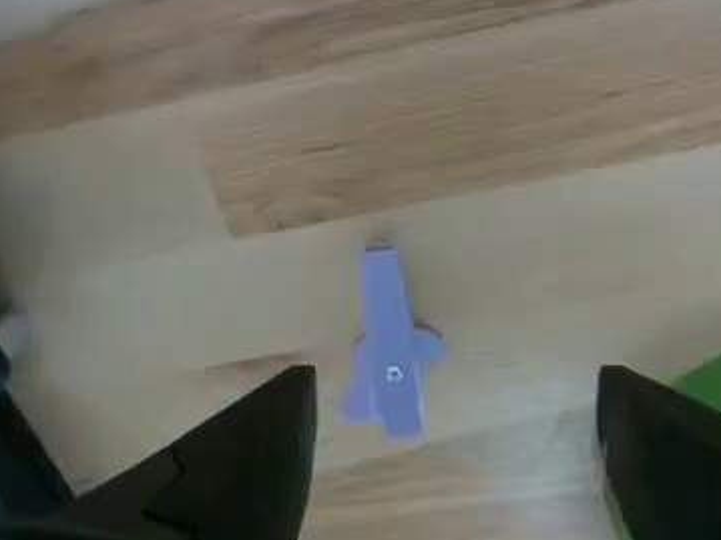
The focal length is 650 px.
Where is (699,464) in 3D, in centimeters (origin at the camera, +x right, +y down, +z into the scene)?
(4.0, 2.3, 7.3)

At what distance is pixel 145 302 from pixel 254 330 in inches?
1.40

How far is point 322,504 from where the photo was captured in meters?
0.254

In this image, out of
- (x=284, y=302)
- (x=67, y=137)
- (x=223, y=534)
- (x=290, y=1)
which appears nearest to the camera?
(x=223, y=534)

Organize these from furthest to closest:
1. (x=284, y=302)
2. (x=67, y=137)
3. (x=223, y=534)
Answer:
(x=284, y=302)
(x=67, y=137)
(x=223, y=534)

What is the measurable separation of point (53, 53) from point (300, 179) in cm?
7.3

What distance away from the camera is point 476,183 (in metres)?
0.188

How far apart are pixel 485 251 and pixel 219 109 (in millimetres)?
88

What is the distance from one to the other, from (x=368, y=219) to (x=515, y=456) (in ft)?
0.358

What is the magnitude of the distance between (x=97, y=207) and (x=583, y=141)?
0.471 ft

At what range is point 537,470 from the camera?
0.240 meters

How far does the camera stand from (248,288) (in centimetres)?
20.9

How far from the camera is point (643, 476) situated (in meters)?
0.087

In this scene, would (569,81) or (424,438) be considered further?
(424,438)

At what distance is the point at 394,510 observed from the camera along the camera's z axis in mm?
255

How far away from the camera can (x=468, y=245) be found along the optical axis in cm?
19.8

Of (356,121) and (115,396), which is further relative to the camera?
(115,396)

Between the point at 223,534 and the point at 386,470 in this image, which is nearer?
the point at 223,534

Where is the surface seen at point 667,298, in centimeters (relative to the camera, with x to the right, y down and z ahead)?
(9.9, 0.9, 20.3)

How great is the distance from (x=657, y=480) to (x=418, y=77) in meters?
0.124

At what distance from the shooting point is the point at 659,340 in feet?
0.693

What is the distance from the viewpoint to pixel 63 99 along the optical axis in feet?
0.603

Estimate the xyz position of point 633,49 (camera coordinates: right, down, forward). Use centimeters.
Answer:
(7.2, -5.9, 16.8)
